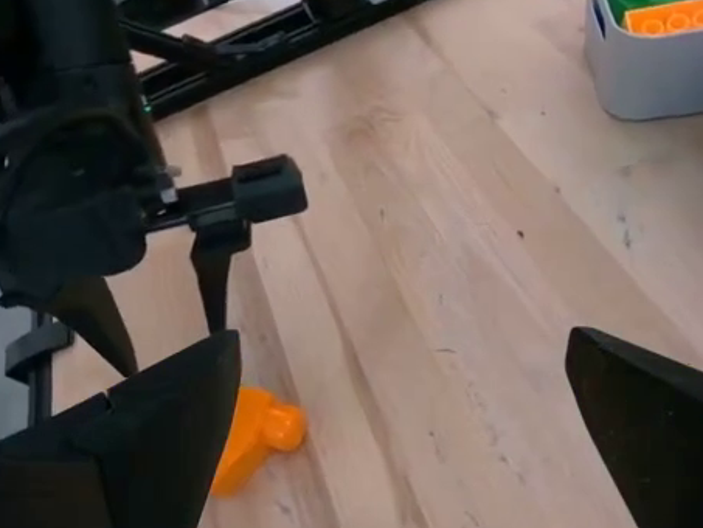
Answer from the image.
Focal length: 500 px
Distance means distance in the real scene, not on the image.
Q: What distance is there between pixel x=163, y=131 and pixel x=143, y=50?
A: 8.3 centimetres
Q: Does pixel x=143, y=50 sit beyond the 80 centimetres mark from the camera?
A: no
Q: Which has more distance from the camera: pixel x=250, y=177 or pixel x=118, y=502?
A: pixel x=250, y=177
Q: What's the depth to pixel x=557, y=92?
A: 43.3 centimetres
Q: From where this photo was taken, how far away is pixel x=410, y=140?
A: 44.3 centimetres
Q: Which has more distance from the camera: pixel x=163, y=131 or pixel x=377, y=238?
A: pixel x=163, y=131
